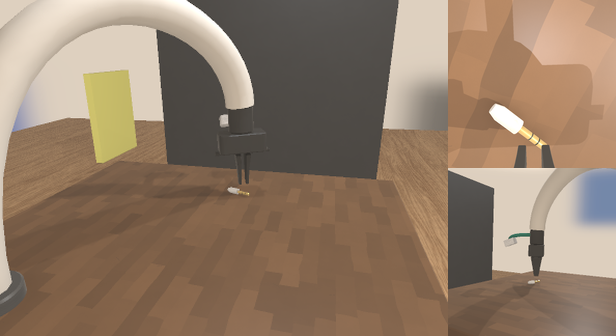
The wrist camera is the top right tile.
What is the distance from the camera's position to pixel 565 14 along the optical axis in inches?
5.24

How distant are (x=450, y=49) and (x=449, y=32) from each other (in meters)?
0.012

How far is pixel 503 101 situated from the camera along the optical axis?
155mm

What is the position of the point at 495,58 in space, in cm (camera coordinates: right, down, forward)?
(-2.7, -1.8, 14.3)

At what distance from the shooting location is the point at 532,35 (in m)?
0.138

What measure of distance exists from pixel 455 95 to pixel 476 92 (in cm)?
1.7

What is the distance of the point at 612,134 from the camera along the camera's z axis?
17.0cm

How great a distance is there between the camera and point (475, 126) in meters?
0.163

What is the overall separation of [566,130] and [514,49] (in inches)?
3.18

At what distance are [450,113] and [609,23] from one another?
0.450 ft

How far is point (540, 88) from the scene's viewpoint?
5.99 inches

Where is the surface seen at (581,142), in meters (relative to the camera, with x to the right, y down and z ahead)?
(0.043, 0.052, 0.172)

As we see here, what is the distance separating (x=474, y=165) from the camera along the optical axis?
0.177 m

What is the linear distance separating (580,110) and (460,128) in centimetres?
10.0

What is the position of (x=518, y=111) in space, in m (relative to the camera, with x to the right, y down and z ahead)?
(-0.011, 0.022, 0.159)

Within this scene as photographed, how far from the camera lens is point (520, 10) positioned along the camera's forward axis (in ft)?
0.431

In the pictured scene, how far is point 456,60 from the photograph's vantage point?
0.142 meters
